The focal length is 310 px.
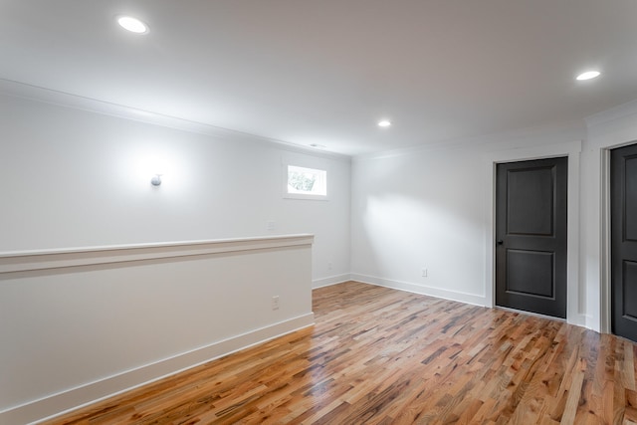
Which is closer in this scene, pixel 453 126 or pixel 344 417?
pixel 344 417

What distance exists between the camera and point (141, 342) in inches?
93.7

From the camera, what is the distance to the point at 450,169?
470 cm

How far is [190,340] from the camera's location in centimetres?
264

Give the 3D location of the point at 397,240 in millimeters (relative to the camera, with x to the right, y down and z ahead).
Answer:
(1371, 483, 5344)

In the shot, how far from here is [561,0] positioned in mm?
1576

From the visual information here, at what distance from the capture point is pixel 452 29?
72.3 inches

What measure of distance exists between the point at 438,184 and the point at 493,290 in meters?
1.70

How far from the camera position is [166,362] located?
249 cm

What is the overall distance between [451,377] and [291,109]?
292 cm

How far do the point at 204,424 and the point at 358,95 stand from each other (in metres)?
2.84

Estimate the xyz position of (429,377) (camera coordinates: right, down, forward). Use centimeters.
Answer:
(89, 133, 248)

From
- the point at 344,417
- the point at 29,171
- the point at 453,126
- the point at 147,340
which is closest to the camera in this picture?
the point at 344,417

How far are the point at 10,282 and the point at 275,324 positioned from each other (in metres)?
2.13

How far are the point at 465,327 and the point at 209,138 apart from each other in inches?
155

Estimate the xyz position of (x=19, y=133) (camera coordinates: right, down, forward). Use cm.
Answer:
(-274, -72, 282)

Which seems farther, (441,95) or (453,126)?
(453,126)

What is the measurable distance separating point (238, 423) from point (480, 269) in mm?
3756

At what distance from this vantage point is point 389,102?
307 centimetres

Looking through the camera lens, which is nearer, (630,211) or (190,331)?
(190,331)

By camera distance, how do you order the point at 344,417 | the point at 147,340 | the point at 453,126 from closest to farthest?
the point at 344,417 < the point at 147,340 < the point at 453,126

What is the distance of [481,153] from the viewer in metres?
4.39

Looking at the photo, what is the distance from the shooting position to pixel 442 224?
4.78 metres
